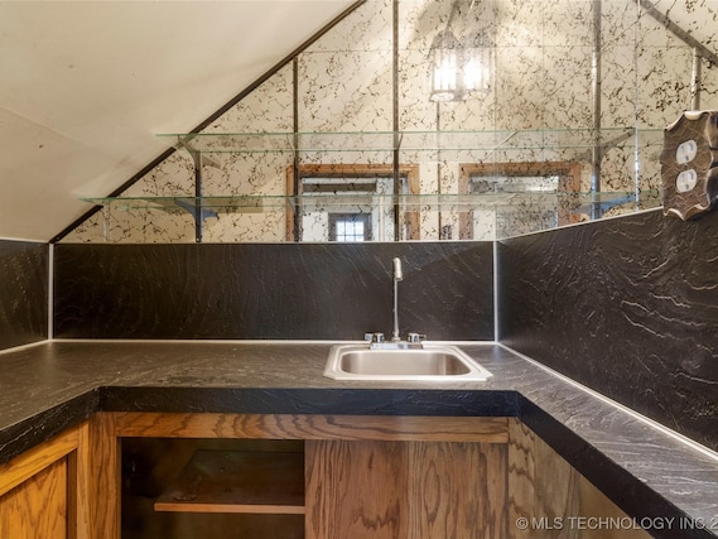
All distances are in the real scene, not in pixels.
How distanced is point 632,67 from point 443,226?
2.88ft

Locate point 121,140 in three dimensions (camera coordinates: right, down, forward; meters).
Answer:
(-0.92, -0.50, 1.46)

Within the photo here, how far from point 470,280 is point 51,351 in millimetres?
1766

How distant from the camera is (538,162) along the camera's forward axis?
1618 millimetres

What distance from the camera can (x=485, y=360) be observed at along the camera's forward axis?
1.40m

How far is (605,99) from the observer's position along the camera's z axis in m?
1.30

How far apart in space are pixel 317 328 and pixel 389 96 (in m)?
1.15

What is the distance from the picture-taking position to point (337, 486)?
106 centimetres

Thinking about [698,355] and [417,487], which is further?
[417,487]

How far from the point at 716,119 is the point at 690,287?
0.92ft

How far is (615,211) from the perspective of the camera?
43.1 inches

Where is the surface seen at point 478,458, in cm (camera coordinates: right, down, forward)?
(33, 52, 107)

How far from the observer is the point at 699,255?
2.24ft

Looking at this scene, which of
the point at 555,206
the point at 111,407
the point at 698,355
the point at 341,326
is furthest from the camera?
the point at 341,326

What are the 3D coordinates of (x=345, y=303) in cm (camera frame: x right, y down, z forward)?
(-6, 15, 172)

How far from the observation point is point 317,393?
3.37 ft

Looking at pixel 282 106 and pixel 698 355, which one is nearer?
pixel 698 355

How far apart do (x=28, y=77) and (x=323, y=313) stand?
124 centimetres

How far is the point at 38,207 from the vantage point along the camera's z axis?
146cm

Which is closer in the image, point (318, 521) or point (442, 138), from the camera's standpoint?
point (318, 521)

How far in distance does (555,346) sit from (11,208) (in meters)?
1.93

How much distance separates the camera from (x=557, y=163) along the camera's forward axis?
1.55 metres

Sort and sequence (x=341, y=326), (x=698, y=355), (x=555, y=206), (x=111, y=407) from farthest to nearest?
(x=341, y=326) > (x=555, y=206) > (x=111, y=407) > (x=698, y=355)
